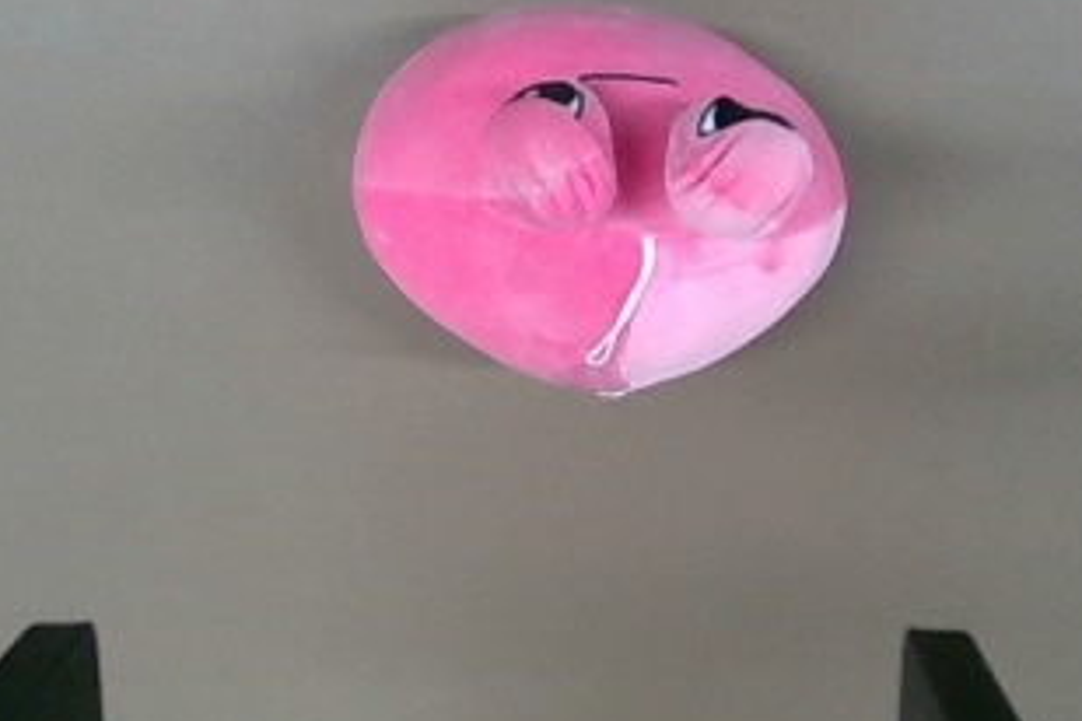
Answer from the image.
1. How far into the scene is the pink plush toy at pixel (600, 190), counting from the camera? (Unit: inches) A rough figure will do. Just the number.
17
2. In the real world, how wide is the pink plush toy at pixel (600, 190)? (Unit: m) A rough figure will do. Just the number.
0.16
